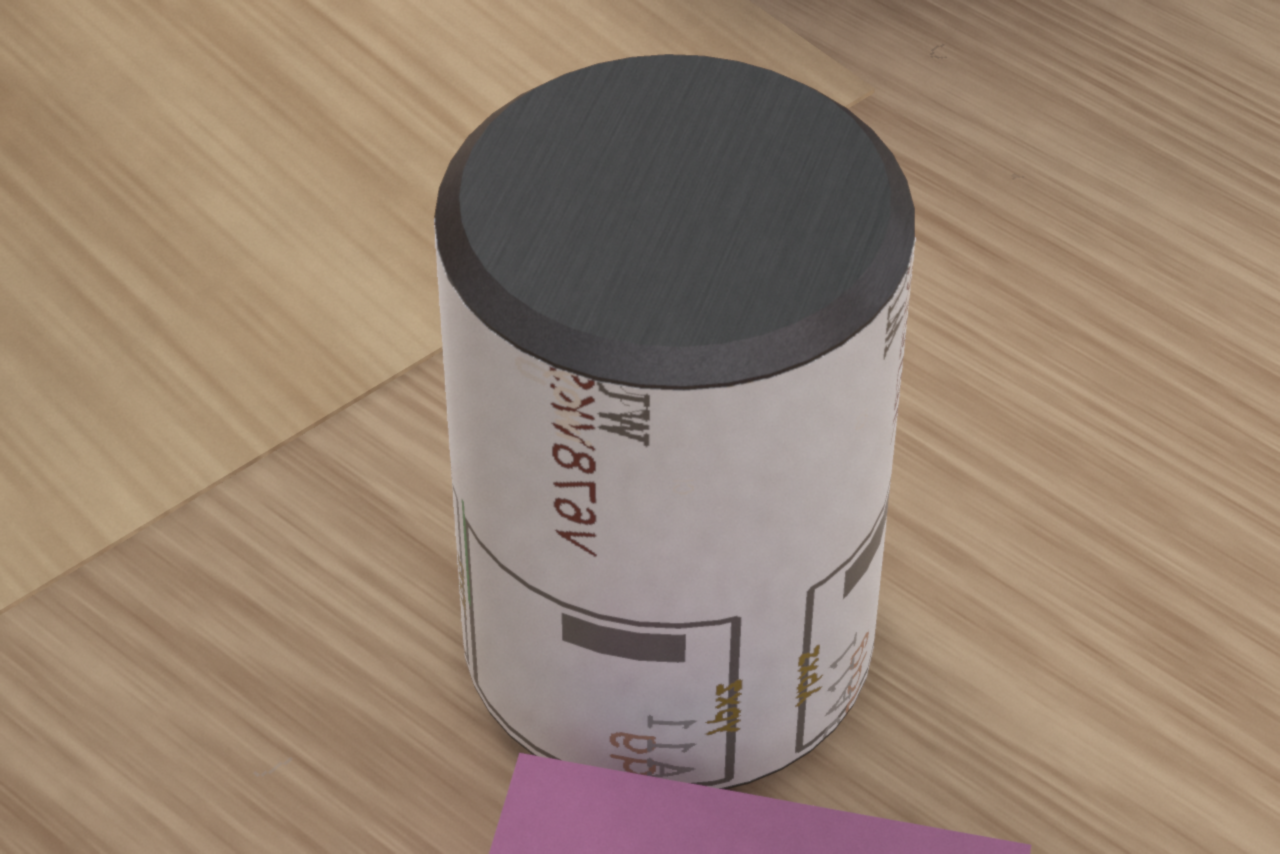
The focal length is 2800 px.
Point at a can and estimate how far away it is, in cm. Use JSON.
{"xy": [672, 411], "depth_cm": 40.9}
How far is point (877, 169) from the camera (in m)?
0.431
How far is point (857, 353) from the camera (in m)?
0.417
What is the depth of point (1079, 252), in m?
0.578
